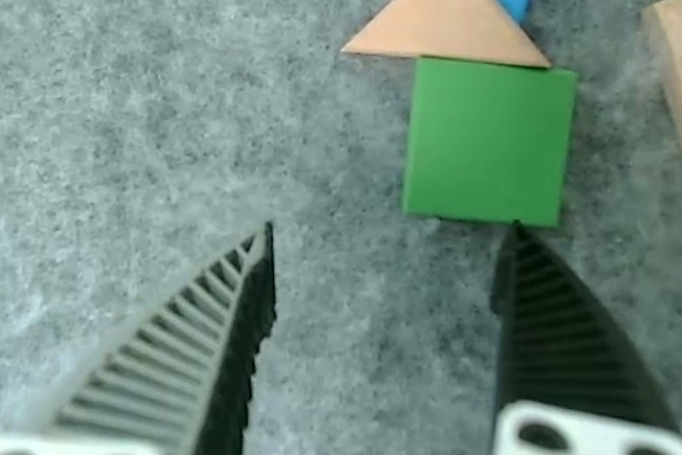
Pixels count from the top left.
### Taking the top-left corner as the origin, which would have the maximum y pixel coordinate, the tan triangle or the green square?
The green square.

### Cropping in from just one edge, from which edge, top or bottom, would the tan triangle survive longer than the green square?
Bottom.

